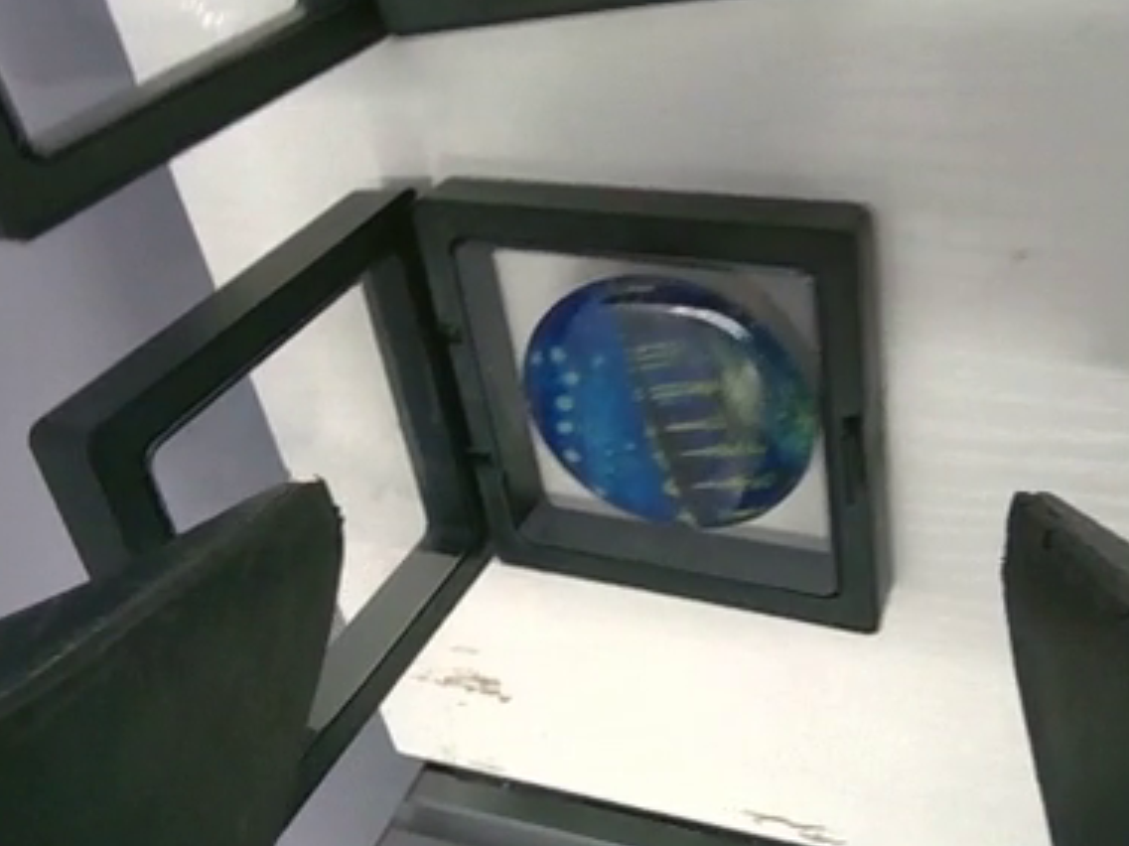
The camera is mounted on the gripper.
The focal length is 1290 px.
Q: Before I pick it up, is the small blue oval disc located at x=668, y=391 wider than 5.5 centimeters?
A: no
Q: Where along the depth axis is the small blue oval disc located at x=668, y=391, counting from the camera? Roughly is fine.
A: around 18 centimeters
